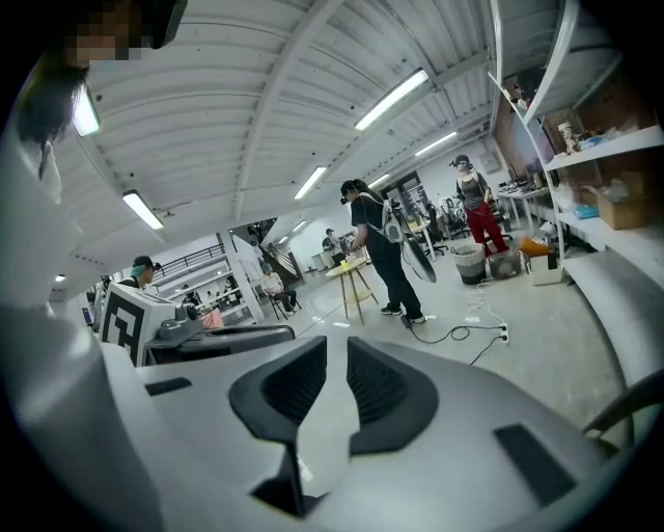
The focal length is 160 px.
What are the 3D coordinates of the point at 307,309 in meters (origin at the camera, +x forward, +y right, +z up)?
(3.212, -0.644, -1.019)

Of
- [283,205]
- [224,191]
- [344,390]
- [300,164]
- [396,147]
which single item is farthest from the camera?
[283,205]

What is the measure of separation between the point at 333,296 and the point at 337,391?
245.5cm

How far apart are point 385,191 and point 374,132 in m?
2.885

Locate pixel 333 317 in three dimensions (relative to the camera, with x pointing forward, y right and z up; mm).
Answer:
(2348, -65, -874)

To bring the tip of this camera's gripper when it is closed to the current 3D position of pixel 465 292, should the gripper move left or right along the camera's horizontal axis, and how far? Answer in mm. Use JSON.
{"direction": "right", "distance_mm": 1466}

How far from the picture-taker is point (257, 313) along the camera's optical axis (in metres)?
3.506

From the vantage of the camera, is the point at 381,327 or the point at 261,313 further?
the point at 261,313

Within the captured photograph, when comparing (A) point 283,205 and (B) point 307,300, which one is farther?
(A) point 283,205

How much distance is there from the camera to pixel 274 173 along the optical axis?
2790mm

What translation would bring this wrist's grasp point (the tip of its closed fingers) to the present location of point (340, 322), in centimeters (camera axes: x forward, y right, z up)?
(198.4, 5.0, -80.2)

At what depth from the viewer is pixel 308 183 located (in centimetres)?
303.2

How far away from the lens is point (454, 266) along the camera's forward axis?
2.245 m

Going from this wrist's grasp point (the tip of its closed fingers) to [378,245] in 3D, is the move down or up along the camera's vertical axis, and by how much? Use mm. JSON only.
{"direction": "up", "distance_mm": 190}

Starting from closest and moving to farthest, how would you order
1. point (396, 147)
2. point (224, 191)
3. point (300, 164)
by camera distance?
point (224, 191), point (300, 164), point (396, 147)

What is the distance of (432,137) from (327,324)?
5.095 metres

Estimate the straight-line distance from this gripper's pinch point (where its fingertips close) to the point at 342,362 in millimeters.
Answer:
1480

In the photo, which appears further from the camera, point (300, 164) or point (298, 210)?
point (298, 210)

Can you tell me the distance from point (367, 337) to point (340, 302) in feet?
4.447

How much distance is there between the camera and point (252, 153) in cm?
181.0

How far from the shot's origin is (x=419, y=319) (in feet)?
4.595

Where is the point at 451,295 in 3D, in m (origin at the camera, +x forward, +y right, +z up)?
(1.555, 1.325, -0.398)

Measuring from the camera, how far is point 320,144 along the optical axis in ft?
8.286

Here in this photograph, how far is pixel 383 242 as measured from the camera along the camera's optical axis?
1311mm

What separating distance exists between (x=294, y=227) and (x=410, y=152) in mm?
4255

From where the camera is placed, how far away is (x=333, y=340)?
1.726m

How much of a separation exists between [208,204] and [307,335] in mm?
3213
